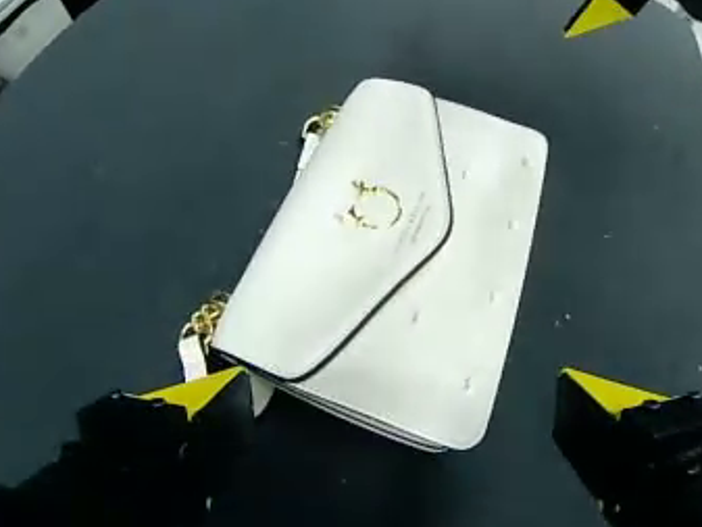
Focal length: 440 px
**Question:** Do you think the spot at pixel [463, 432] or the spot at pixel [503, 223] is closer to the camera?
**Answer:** the spot at pixel [463, 432]

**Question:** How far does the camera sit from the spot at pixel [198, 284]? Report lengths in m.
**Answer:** 0.269 meters

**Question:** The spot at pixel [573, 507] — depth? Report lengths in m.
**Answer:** 0.221 meters

